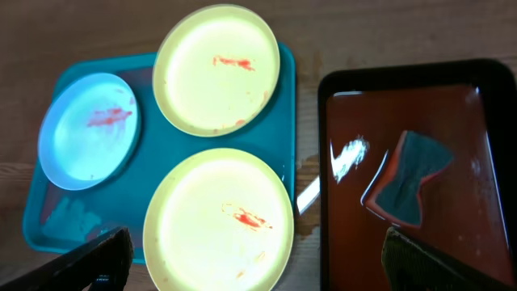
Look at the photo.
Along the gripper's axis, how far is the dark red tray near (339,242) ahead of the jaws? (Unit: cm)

That'd be 14.6 cm.

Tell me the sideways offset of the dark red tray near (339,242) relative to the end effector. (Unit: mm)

Something like 91 mm to the right.

